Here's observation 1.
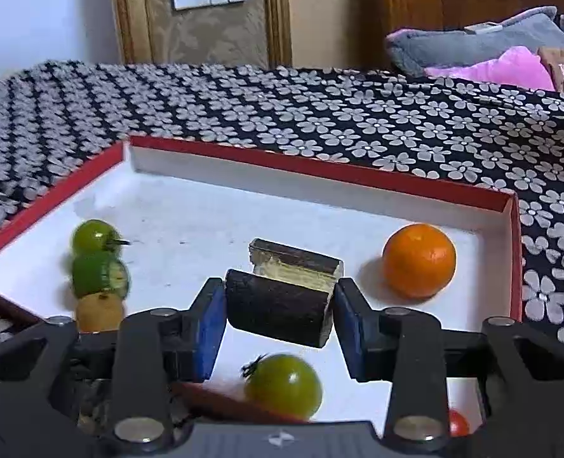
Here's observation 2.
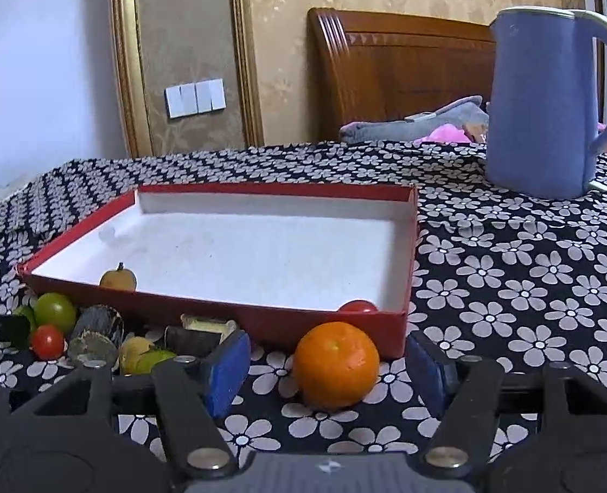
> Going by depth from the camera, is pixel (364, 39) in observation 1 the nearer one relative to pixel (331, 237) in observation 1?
no
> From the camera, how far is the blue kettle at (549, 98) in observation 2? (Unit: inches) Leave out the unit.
14.8
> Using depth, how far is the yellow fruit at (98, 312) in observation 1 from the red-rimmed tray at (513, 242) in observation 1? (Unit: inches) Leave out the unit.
9.4
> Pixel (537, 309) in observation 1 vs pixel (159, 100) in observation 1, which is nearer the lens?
pixel (537, 309) in observation 1
